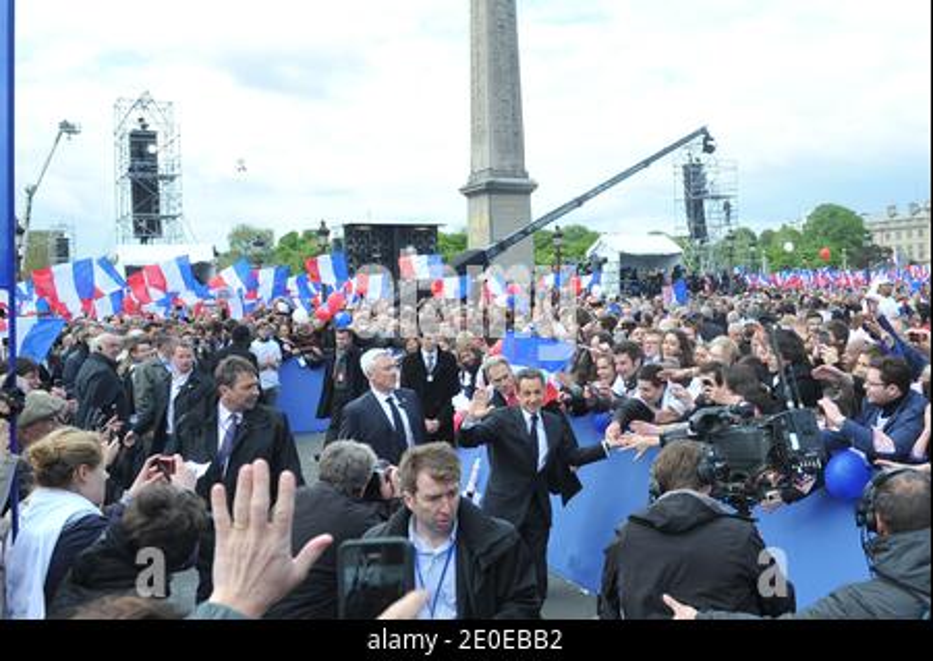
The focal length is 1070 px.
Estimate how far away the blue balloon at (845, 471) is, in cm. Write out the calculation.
Endpoints: (848, 447), (848, 501)
Actual size ≈ 25.3 cm
Size in pixels = 501 − 447 = 54 px
Distance = focal length × actual size / size in pixels = 1070 × 25.3 / 54 = 501.3 cm
